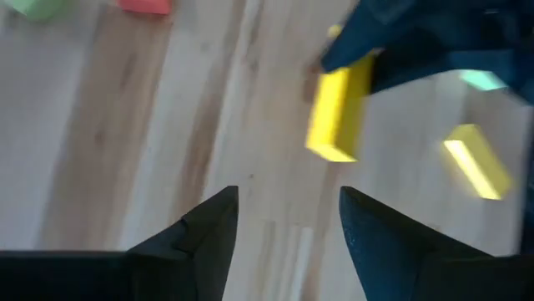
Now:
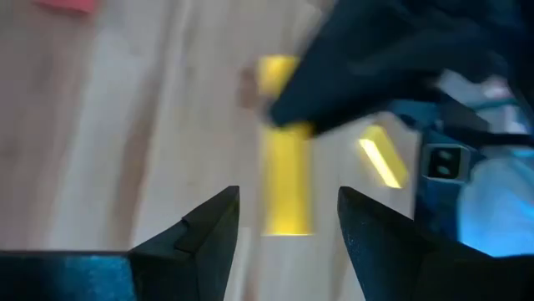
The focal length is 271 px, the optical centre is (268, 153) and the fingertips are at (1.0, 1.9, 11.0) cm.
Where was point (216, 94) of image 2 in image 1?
[276, 88]
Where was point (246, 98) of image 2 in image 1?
[306, 92]
